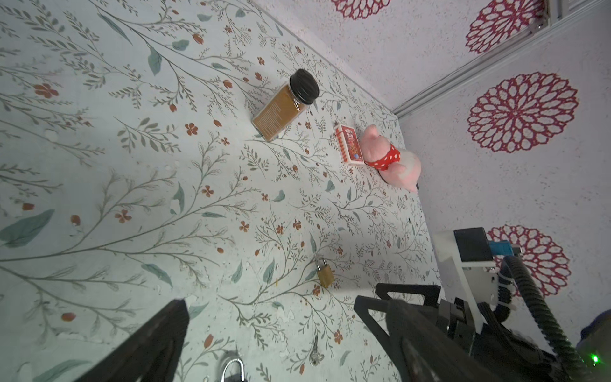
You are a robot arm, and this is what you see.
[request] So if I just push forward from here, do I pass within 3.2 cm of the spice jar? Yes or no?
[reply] no
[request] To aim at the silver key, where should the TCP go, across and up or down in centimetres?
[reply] 4.3 right, 23.6 down
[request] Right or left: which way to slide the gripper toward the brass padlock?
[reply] right
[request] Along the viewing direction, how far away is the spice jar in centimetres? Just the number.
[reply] 27.9
